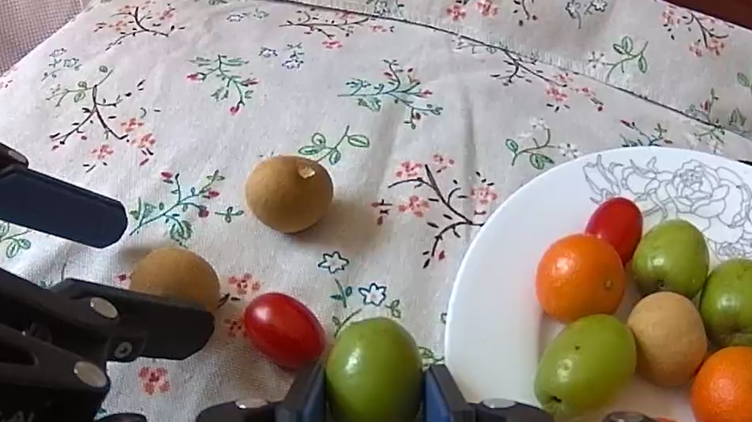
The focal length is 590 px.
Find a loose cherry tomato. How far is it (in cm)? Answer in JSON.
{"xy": [286, 329], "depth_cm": 17.1}
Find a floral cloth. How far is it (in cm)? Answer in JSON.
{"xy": [379, 87], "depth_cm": 27.3}
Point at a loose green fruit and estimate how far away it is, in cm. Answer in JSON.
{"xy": [373, 379], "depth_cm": 13.3}
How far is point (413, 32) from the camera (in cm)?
31.6
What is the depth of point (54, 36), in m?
0.310
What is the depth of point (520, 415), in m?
0.095
